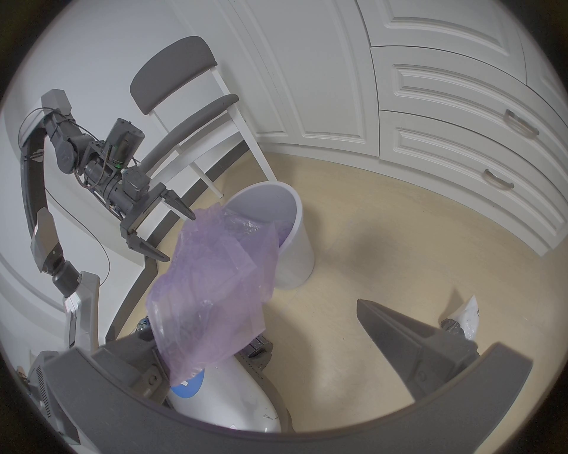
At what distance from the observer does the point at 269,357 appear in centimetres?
31.5

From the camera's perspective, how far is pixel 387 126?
35.6cm

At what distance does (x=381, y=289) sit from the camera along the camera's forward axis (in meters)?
0.34

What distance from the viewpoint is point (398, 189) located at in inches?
18.55

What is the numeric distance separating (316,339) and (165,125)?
127.7 cm

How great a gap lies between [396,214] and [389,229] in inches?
2.55

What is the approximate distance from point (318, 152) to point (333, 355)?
77.7 centimetres

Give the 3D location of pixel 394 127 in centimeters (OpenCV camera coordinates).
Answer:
(33.2, -30.1, 34.5)

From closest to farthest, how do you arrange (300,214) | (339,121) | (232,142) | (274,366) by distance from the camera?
(300,214), (274,366), (339,121), (232,142)

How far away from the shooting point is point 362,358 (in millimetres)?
265

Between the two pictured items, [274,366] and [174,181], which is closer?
[274,366]

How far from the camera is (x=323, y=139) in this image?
23.15 inches

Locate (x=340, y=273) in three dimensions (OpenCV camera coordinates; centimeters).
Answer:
(16.1, 12.8, 40.7)

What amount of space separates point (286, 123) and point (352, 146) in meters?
0.34

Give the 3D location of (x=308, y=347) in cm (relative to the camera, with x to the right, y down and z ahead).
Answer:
(6.3, 30.6, 32.7)

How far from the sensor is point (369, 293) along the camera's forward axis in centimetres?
34.6

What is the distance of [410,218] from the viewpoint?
40.0 centimetres

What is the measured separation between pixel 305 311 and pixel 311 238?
0.23 meters

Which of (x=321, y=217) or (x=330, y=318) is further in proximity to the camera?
(x=321, y=217)

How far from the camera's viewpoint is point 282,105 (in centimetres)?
56.0

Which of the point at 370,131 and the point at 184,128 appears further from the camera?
the point at 370,131

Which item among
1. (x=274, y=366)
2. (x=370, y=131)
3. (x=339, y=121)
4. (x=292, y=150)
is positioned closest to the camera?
(x=274, y=366)

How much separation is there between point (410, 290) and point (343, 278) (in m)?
0.18
